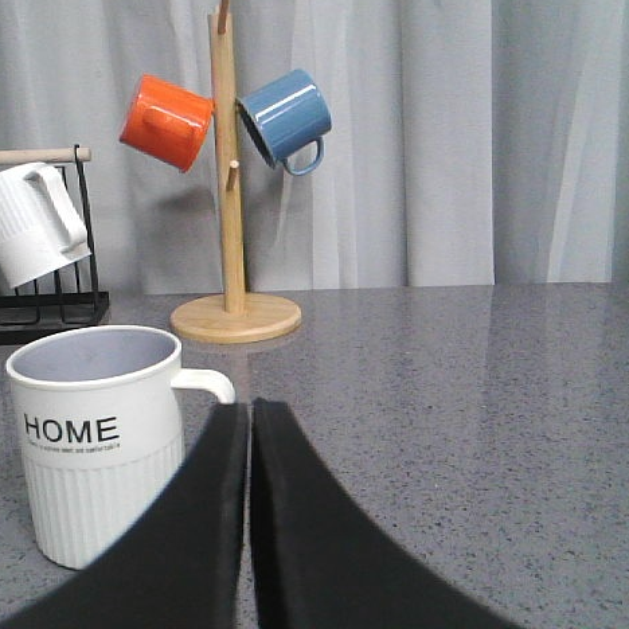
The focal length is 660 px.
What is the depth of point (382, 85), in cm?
74.6
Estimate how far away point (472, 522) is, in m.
0.340
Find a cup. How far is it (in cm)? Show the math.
Pixel: (97, 440)
Edge pixels: (28, 495), (161, 329)
Span in pixels = sqrt((161 - 28)**2 + (495 - 329)**2) = 213 px
Actual span ~ 10.1 cm
Distance = focal length * actual span / span in pixels = 660 * 10.1 / 213 = 31.3 cm
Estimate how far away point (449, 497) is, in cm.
36.1
